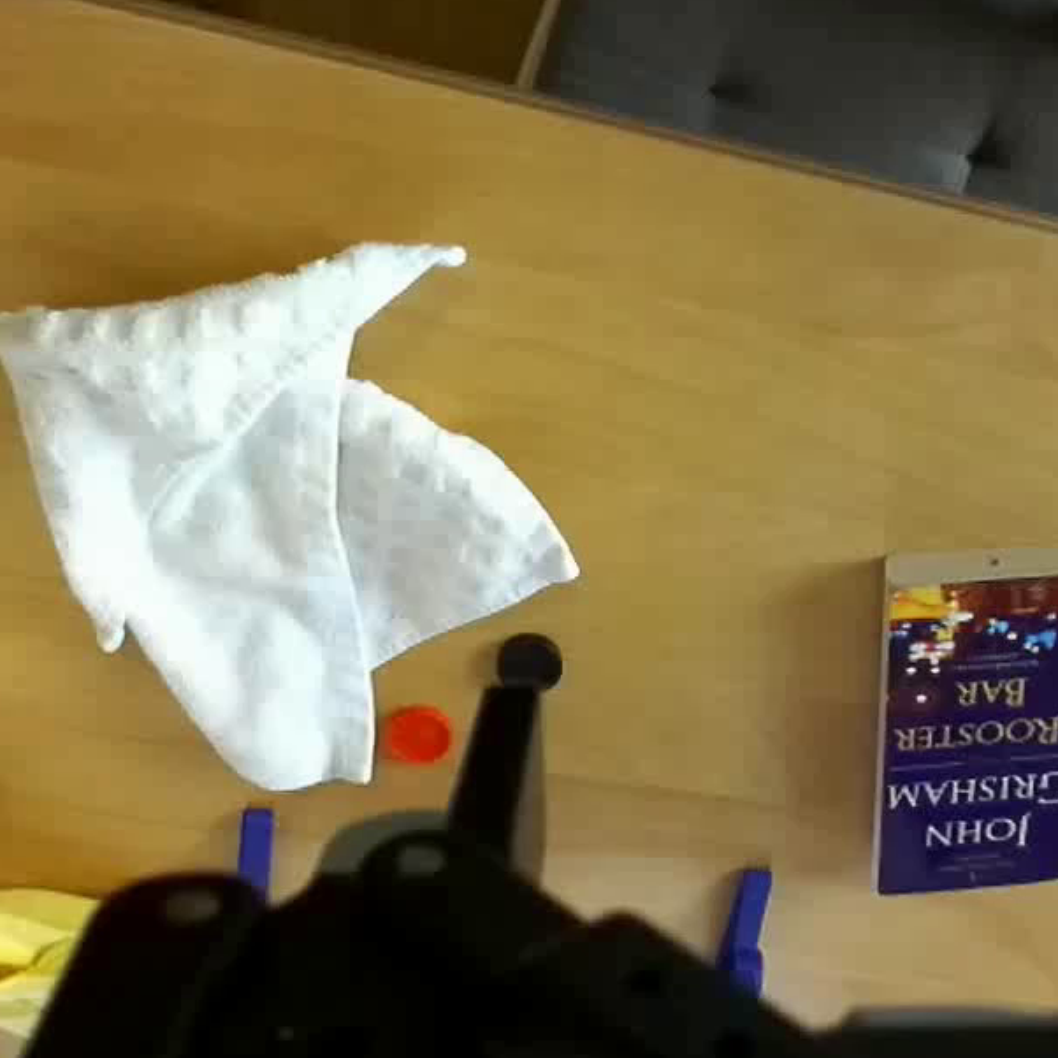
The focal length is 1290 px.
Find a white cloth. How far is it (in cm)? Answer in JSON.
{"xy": [289, 529], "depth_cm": 55.2}
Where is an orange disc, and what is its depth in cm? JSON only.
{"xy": [413, 726], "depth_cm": 63.2}
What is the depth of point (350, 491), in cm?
55.4
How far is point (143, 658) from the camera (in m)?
0.608
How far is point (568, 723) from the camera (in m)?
0.642
